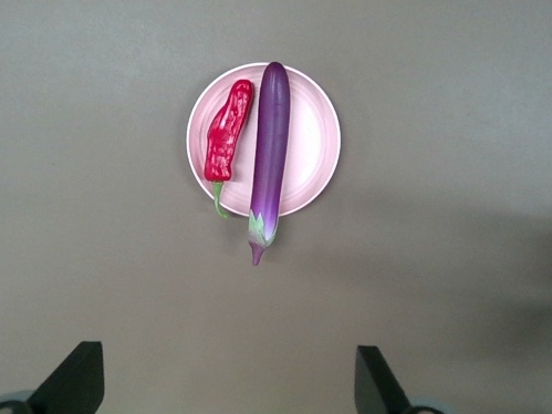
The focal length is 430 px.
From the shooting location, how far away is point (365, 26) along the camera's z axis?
0.547 m

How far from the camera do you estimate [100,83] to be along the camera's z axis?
56.0cm

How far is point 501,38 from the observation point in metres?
0.551

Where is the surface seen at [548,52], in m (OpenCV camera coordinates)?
(0.344, -0.195, 0.554)

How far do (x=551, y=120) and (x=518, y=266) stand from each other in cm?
20.1

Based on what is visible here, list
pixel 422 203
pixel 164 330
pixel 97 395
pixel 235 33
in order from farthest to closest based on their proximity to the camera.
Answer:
pixel 164 330 → pixel 422 203 → pixel 235 33 → pixel 97 395

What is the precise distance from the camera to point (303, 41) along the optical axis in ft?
1.807

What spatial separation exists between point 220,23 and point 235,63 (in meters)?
0.052

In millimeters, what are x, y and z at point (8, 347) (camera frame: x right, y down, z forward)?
(-412, 216, 637)

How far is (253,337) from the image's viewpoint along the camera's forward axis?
24.89 inches

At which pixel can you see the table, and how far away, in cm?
[228, 382], 64.7 cm

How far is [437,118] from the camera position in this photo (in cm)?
57.0

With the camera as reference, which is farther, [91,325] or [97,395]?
[91,325]

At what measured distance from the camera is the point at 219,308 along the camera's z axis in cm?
62.3

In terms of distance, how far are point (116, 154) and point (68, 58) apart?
14.0 centimetres

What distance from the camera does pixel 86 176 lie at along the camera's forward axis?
0.585m

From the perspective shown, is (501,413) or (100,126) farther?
(501,413)

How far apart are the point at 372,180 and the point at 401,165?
0.141 feet
